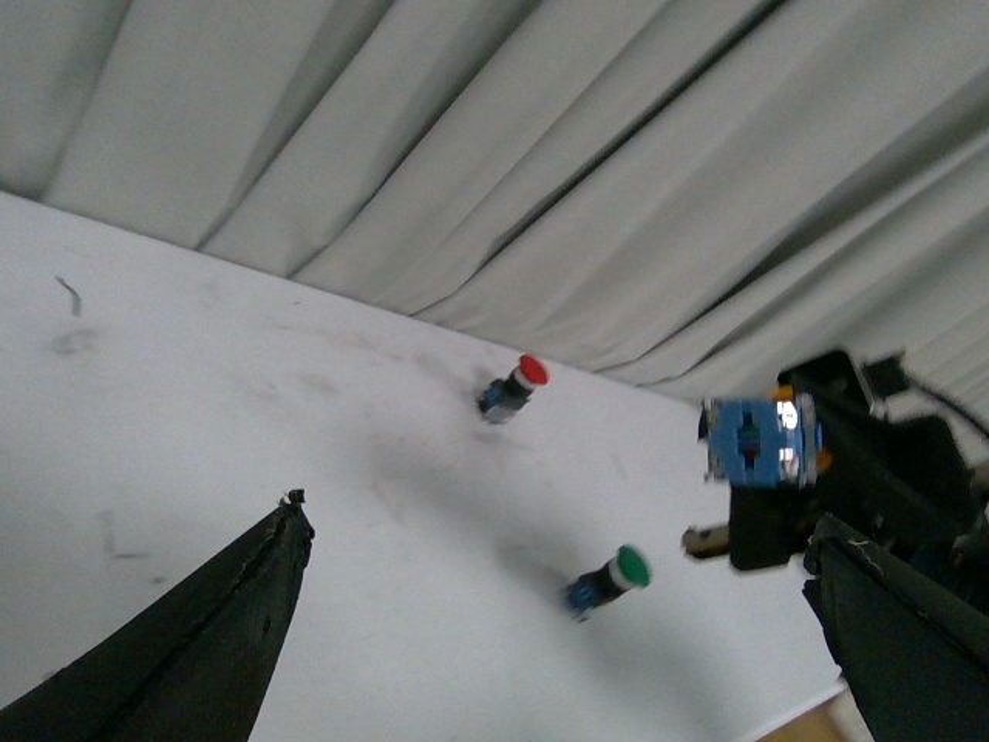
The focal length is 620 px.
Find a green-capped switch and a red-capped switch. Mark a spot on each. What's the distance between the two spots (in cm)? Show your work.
Green-capped switch: at (612, 578), depth ≈ 52.0 cm
Red-capped switch: at (513, 385), depth ≈ 62.0 cm
Gap in the image plane ≈ 18.1 cm
Depth gap = 62.0 − 52.0 = 10.0 cm
Distance = √(gap in the image plane² + depth gap²) = √(18.1² + 10.0²) = 20.7 cm
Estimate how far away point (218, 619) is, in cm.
7.3
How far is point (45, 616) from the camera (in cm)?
29.0
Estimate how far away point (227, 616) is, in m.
0.07
